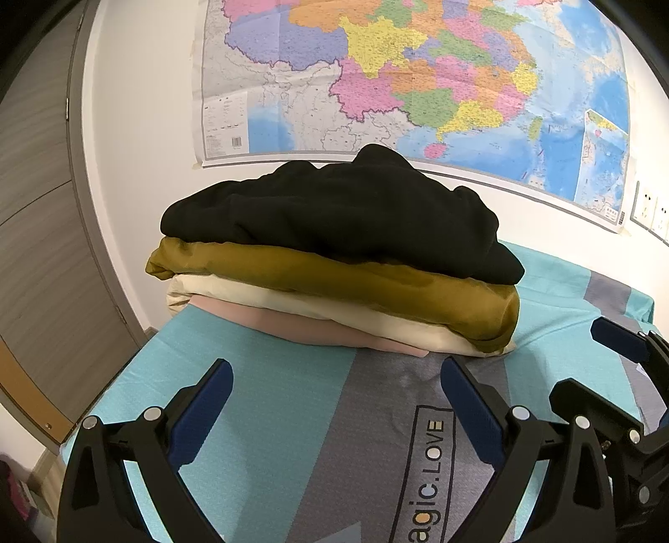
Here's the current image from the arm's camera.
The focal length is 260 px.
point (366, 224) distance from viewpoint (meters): 0.212
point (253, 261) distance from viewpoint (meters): 0.247
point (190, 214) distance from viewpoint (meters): 0.304
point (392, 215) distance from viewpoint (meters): 0.214
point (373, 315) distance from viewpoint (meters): 0.230
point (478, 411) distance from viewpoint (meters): 0.081
